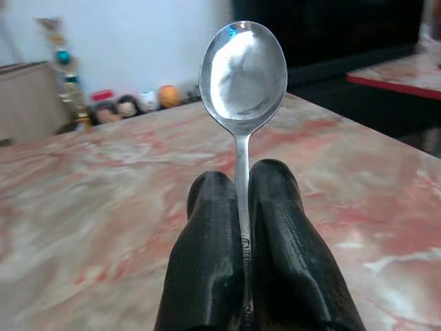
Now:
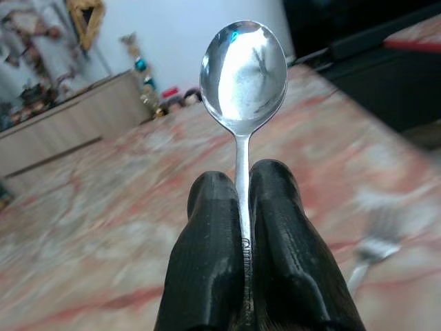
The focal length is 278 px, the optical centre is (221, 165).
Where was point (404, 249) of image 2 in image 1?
out of view
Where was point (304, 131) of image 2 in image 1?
[346, 153]
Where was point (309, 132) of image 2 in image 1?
[354, 155]
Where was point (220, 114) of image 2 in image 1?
moved
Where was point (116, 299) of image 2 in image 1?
out of view
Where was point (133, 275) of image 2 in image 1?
out of view
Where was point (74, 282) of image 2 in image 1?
out of view
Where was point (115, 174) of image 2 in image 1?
[79, 192]
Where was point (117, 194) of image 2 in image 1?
[107, 223]
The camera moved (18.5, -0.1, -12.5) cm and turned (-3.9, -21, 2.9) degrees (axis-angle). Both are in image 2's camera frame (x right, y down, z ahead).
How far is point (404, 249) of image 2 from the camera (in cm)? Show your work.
Match in image 1: out of view, so can't triangulate
Estimated depth ≈ 20.3 cm
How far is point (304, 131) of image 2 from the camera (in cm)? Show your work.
Match in image 1: (346, 153)
Lens distortion: small
With the camera's turn undone = (346, 153) rotated by (3.9, 21, -2.9) degrees = (501, 116)
Shift in x = 501 - 304 = 197 px
Pixels from centre = 501 - 221 = 280 px
Depth = (focal length * move right - pixels from centre * move ahead) / shift = (278 * 18.5 - 280 * (-12.5)) / 197 = (5143 - (-3500)) / 197 = 8643 / 197 = 43.9 cm
